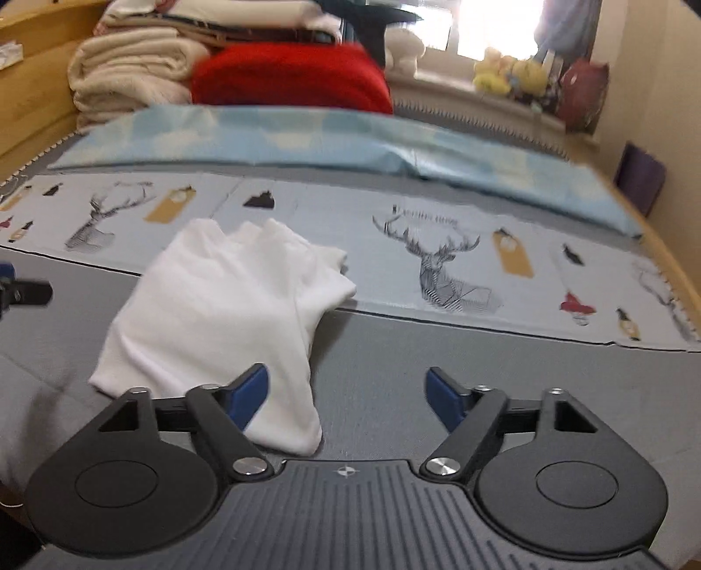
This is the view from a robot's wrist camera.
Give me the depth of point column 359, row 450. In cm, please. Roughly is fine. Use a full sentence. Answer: The range from the camera to point column 359, row 450 is 27cm.
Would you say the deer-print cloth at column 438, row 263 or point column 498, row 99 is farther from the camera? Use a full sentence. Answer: Between the deer-print cloth at column 438, row 263 and point column 498, row 99, the greater distance from the camera belongs to point column 498, row 99.
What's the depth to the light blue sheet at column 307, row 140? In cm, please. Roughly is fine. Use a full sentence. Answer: Relative to the camera, the light blue sheet at column 307, row 140 sits at a depth of 72cm.
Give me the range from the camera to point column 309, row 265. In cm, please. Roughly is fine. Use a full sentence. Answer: The photo places point column 309, row 265 at a depth of 36cm.
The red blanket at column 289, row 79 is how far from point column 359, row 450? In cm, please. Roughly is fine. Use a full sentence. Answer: The distance of point column 359, row 450 from the red blanket at column 289, row 79 is about 84cm.
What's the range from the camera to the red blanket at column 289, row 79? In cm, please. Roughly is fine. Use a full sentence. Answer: The depth of the red blanket at column 289, row 79 is 71cm.
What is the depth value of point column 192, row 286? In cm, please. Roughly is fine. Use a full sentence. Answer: The z-distance from the camera to point column 192, row 286 is 33cm.
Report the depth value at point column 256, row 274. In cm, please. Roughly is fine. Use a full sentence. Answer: The distance between the lens and point column 256, row 274 is 36cm.
